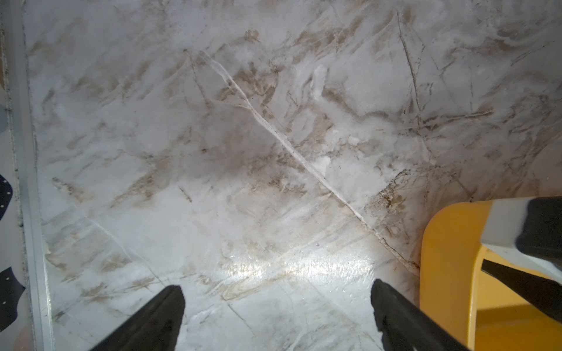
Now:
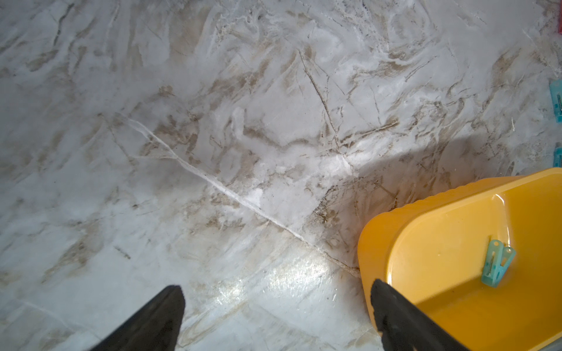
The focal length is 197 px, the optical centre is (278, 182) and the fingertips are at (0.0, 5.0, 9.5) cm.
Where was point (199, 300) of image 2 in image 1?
[249, 258]
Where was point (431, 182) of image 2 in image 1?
[516, 187]
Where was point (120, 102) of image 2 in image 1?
[206, 41]
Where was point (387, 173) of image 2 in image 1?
[467, 168]
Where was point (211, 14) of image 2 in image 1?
out of view
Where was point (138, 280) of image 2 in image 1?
[195, 224]
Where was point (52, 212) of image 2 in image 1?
[128, 141]
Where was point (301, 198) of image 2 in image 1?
[369, 176]
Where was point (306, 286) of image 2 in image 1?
[356, 269]
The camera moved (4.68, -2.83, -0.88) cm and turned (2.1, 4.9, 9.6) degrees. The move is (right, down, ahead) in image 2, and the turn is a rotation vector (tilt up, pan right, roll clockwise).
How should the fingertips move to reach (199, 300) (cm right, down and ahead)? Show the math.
Same point in image 1: (249, 258)
Lens distortion: small
Corrected for the turn = (249, 258) rotated by (-2.1, -4.9, -9.6) degrees = (245, 273)
Disparity in x = 245 − 199 = 46 px
Pixels from centre = 245 − 278 = -33 px
Depth = (focal length × move right − pixels from centre × move ahead) ÷ disparity = (197 × 4.68 − (-33) × (-0.88)) ÷ 46 = (921.96 − 29.04) ÷ 46 = 892.92 ÷ 46 = 19.4 cm
Right of the camera ≈ -7.7 cm
Down from the camera ≈ 10.8 cm
From the fingertips = (right, down, depth) − fingertips = (-7.7, 10.8, 19.4) − (0.0, 5.0, 9.5) = (-7.7, 5.8, 9.9) cm
Would closing now pinch that exact spot? no
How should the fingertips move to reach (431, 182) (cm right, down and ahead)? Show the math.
Same point in image 1: (516, 187)
Lens distortion: small
Corrected for the turn = (516, 187) rotated by (-2.1, -4.9, -9.6) degrees = (476, 159)
Disparity in x = 476 − 431 = 45 px
Pixels from centre = 476 − 278 = 198 px
Depth = (focal length × move right − pixels from centre × move ahead) ÷ disparity = (197 × 4.68 − 198 × (-0.88)) ÷ 45 = (921.96 − (-174.24)) ÷ 45 = 1096.2 ÷ 45 = 24.4 cm
Right of the camera = (x − centre x) × depth ÷ focal length = (431 − 278) × 24.4 ÷ 197 = 19.0 cm
Down from the camera = (y − centre y) × depth ÷ focal length = (182 − 182) × 24.4 ÷ 197 = 0.0 cm
From the fingertips = (right, down, depth) − fingertips = (19.0, 0.0, 24.4) − (0.0, 5.0, 9.5) = (19.0, -5.0, 14.9) cm
Would closing now pinch that exact spot? no
